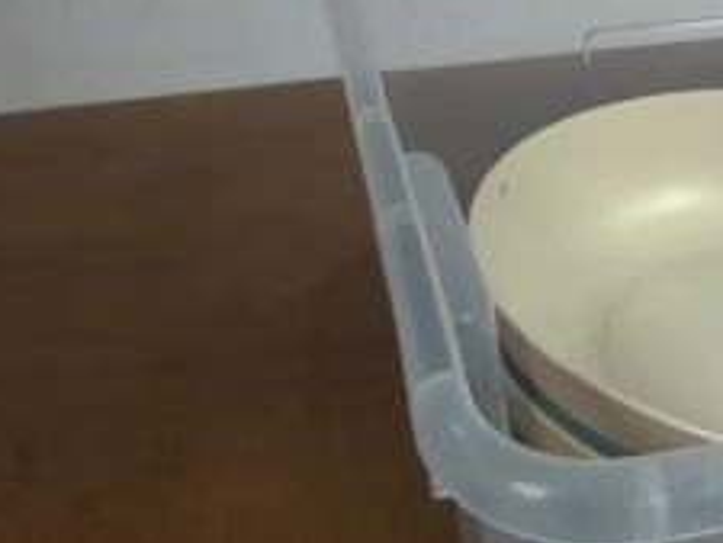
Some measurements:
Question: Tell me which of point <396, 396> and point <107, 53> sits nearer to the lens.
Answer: point <396, 396>

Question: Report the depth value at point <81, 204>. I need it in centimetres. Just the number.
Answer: 51.2

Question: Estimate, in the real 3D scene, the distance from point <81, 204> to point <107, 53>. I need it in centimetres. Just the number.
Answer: 13.4

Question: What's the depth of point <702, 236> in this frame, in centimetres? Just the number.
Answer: 38.2

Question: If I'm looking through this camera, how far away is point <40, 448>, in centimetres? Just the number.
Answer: 37.1

